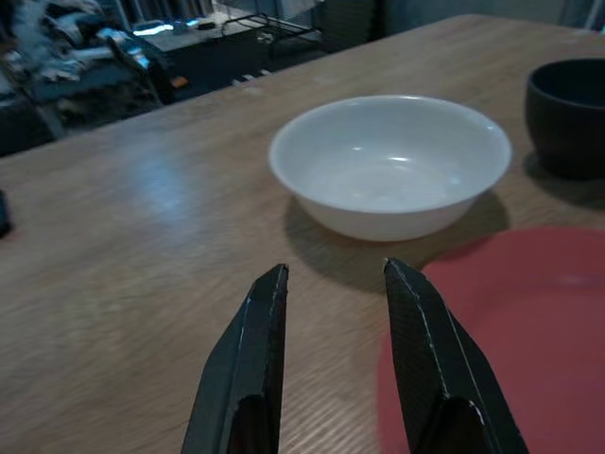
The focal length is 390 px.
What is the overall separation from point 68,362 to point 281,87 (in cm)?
39.7

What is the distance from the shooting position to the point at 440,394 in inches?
2.62

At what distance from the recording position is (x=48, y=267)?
281 millimetres

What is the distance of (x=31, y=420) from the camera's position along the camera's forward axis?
19.4 centimetres

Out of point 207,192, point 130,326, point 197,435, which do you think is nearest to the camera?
point 197,435

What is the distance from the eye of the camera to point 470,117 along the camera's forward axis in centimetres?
28.5

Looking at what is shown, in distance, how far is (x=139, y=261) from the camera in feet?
0.90

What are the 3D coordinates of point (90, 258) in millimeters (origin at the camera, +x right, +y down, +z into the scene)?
(-157, 23, 282)

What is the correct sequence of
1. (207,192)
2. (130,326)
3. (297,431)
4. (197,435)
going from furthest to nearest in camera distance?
(207,192)
(130,326)
(297,431)
(197,435)

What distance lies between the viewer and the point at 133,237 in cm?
29.5

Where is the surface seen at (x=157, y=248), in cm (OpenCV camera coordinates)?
(-10.9, 1.5, 28.3)

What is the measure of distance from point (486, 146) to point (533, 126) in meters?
0.05

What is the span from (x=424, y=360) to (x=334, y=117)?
0.866 feet

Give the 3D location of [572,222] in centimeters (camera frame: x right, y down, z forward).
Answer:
(17.1, -0.3, 26.1)

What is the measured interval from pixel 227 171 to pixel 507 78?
33.1cm

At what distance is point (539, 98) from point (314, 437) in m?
0.26

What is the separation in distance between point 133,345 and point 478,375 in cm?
20.1

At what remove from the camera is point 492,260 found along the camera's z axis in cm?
21.8

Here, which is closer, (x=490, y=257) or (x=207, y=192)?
(x=490, y=257)

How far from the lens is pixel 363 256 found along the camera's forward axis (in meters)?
0.25

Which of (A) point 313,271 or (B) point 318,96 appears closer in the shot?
(A) point 313,271

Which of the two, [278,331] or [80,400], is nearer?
[278,331]

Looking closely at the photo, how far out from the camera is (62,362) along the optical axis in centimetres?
21.7
